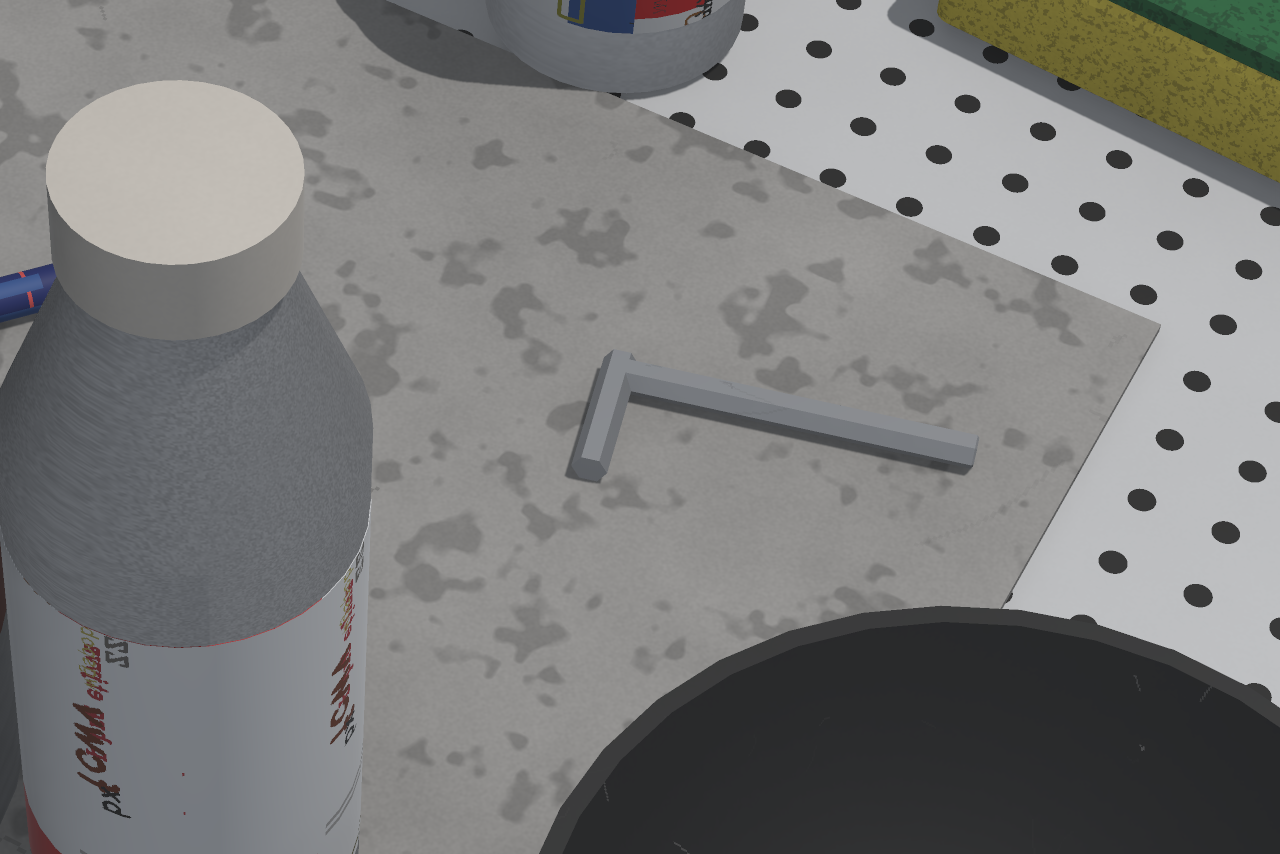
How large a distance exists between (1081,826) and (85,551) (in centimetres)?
17.0

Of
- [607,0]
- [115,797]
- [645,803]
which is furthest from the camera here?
[607,0]

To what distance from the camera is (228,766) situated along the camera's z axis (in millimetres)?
460

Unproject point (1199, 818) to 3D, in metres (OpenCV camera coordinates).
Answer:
(0.083, 0.058, 0.516)

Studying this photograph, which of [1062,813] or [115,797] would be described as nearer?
[115,797]

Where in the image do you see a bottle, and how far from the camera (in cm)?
[185,497], 42.1 cm

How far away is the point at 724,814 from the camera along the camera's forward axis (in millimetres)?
510

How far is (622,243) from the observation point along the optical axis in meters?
0.612

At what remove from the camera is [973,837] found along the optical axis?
1.718ft

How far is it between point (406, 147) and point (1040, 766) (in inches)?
6.91

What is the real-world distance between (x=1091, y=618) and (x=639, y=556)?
0.245ft

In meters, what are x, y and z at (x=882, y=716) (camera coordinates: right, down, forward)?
(0.036, 0.043, 0.519)

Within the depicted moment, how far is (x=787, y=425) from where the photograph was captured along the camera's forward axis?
585 mm

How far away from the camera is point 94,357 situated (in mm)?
414

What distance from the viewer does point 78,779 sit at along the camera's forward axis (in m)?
0.467

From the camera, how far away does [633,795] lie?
0.498 metres

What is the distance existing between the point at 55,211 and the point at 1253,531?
0.253m
